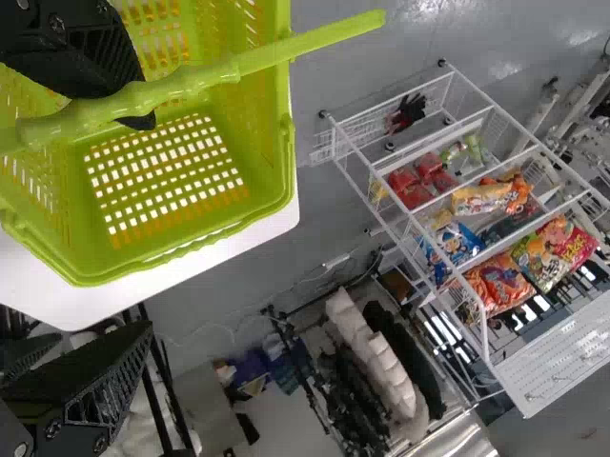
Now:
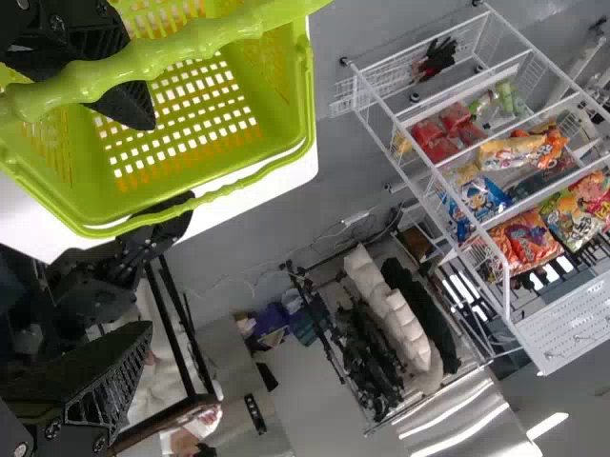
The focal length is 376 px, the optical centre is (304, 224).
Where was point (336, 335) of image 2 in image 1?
[319, 382]
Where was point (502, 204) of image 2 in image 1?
[476, 247]
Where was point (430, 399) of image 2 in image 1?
[416, 448]
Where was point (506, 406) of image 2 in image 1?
[495, 453]
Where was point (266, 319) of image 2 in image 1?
[246, 366]
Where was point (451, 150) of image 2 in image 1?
[425, 197]
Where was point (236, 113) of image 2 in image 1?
[225, 174]
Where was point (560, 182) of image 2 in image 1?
[529, 226]
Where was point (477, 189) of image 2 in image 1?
[452, 234]
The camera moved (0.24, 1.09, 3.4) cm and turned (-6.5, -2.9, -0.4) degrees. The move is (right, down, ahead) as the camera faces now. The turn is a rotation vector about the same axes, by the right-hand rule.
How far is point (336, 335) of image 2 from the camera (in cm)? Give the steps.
Same point in image 1: (319, 382)
Lens distortion: small
Without the rotation = (319, 382) rotated by (6.5, 2.9, 0.4) degrees = (336, 334)
Disparity in y = 334 - 335 = -1 px, too small to triangulate
Depth by eye ≈ 326.0 cm
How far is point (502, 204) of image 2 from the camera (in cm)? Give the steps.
Same point in image 1: (476, 247)
Lens distortion: small
Without the rotation = (476, 247) rotated by (6.5, 2.9, 0.4) degrees = (499, 206)
Disparity in x = 499 - 502 = -3 px, too small to triangulate
Depth by eye ≈ 149.8 cm
